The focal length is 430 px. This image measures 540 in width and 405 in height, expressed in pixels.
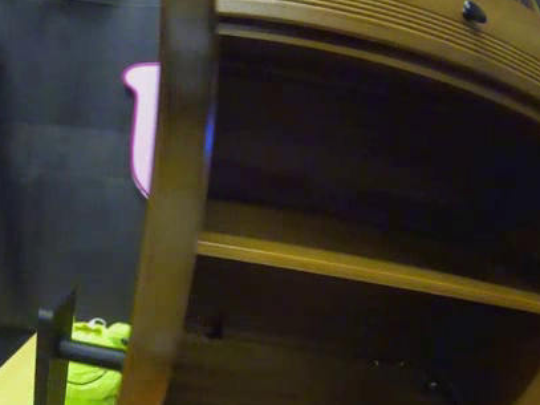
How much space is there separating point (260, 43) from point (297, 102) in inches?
11.20

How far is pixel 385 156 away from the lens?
670 mm

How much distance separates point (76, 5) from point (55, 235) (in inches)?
19.17

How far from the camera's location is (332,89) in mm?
627

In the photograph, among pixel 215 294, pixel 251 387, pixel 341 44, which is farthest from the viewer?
pixel 215 294

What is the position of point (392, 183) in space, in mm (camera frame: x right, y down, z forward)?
(206, -39, 681)

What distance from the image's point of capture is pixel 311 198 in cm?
66.4

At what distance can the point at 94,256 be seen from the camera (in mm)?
704

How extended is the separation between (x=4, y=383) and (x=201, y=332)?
36.2 centimetres

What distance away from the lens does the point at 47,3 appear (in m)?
0.615

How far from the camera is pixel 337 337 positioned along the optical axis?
726 millimetres

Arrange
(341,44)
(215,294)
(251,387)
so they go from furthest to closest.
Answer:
(215,294) > (251,387) > (341,44)

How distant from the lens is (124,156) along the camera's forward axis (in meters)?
0.688

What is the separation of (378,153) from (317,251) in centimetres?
31.7

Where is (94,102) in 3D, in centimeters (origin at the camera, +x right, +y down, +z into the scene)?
(-28.0, -19.9, 66.6)

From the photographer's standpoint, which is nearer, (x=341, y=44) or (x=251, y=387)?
(x=341, y=44)

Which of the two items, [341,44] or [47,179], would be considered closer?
[341,44]

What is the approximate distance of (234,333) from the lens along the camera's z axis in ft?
2.316

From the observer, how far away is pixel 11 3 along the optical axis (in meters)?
0.583

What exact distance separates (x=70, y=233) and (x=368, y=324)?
56.8cm

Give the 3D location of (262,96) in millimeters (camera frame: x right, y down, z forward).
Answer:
(0, -175, 626)

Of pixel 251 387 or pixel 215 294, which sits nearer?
pixel 251 387

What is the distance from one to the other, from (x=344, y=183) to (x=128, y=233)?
1.253ft
